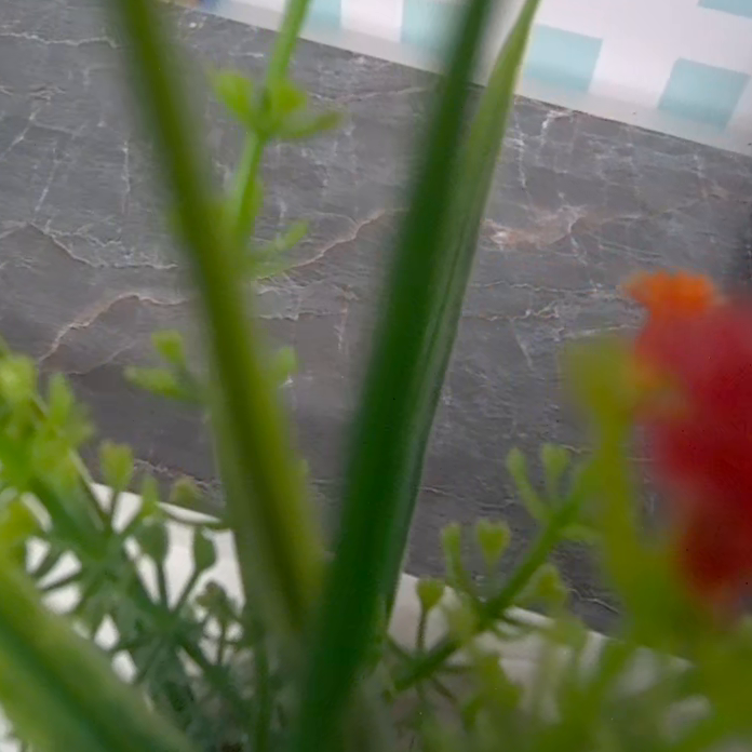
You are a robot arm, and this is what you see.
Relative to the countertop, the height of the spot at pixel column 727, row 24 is 2.0 cm.
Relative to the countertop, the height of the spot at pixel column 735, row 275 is 0.0 cm.
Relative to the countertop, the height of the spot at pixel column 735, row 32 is 1.8 cm.
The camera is 19.0 cm above the countertop.
